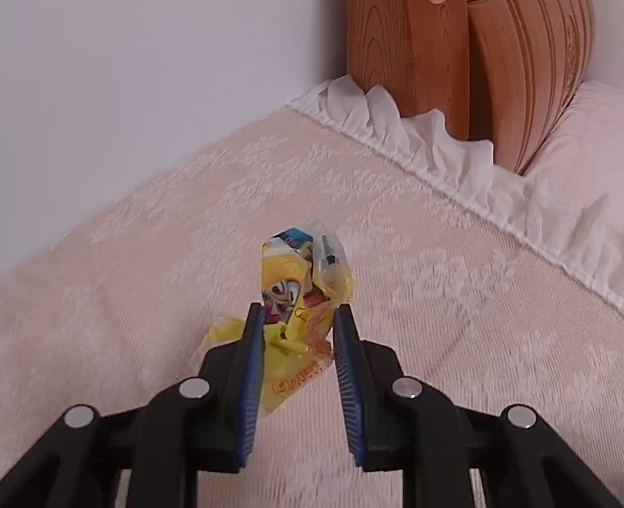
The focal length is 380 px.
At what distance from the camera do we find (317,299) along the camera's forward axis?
124mm

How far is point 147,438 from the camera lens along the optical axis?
6.2cm

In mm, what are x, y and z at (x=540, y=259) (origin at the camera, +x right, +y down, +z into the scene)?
(177, 7, 254)

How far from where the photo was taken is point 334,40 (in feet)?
1.29

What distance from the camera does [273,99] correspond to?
385mm

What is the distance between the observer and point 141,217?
0.30m

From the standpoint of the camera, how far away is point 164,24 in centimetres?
25.3

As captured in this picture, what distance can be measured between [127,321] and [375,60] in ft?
1.13

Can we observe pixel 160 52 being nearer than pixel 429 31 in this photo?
Yes

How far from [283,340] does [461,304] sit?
0.537 feet

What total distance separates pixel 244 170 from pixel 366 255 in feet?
0.47

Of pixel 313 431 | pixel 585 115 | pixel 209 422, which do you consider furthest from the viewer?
pixel 585 115

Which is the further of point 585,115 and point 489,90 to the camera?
point 585,115

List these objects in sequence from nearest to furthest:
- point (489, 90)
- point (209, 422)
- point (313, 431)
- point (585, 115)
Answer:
point (209, 422), point (313, 431), point (489, 90), point (585, 115)

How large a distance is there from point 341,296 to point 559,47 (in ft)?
2.82

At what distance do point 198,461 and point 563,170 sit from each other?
100.8 centimetres

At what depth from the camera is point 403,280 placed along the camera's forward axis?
0.25 m

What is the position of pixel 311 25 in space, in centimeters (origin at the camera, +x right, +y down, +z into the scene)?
(0.1, -24.9, 35.7)

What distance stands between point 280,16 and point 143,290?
29.1cm

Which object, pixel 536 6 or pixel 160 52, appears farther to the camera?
pixel 536 6

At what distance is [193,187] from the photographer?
1.056ft

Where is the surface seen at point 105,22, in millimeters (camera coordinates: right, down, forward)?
(-159, -177, 217)

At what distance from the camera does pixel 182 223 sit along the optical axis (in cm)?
29.4
